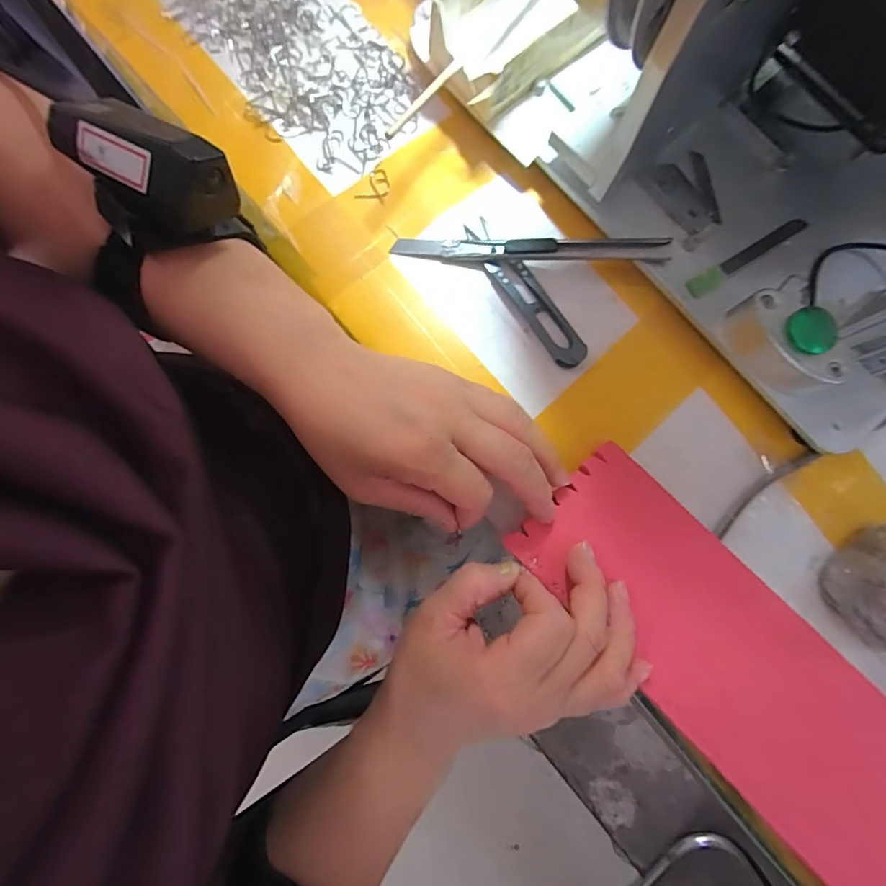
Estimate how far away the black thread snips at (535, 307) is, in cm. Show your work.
Endpoints: (496, 259), (580, 364)
True size ≈ 7.6 cm
Size in the image = √((580 − 496)² + (364 − 259)²) = 134 px
Focal length ≈ 480 px
Distance from the camera = focal length × true size ÷ size in the image = 480 × 7.6 ÷ 134 = 27.2 cm
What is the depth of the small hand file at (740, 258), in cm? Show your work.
Endpoints: (688, 293), (807, 223)
True size ≈ 7.6 cm
Size in the image = √((807 − 688)² + (293 − 223)²) = 138 px
Distance from the camera = focal length × true size ÷ size in the image = 480 × 7.6 ÷ 138 = 26.4 cm
